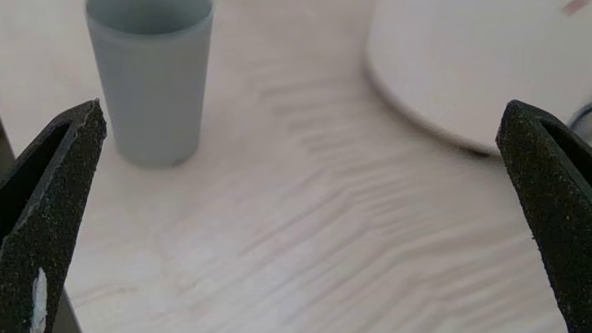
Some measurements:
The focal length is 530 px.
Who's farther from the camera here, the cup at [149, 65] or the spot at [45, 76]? The spot at [45, 76].
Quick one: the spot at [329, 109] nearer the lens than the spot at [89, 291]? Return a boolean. False
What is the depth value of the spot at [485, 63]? ~35.0 cm.
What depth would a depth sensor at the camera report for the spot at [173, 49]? ~28.6 cm.
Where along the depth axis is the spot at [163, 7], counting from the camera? ~32.7 cm.
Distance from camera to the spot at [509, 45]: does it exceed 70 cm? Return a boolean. False
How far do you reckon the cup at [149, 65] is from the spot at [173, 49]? ~1.7 cm.
